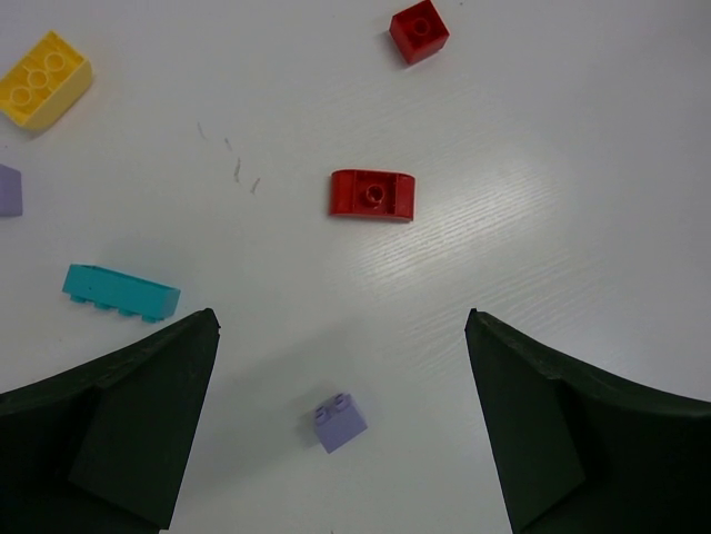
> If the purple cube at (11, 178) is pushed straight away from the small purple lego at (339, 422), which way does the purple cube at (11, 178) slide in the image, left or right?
left
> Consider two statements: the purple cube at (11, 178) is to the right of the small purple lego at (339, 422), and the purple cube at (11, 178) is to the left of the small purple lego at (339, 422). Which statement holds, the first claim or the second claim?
the second claim
